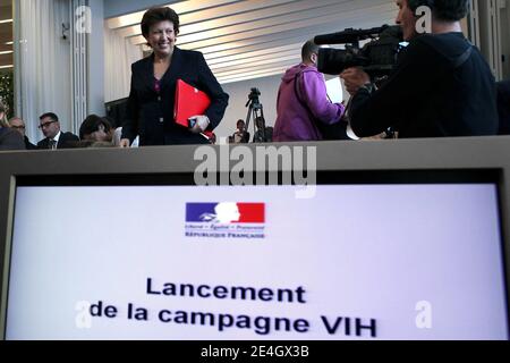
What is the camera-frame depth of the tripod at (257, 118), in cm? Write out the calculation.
Edge pixels: (250, 89), (257, 142)
Physical span across the line of sight ≈ 37.4 cm
Span in pixels = √((257 - 250)² + (142 - 89)²) = 53 px
Focal length ≈ 490 px
Depth = focal length × physical span / span in pixels = 490 × 37.4 / 53 = 345.8 cm
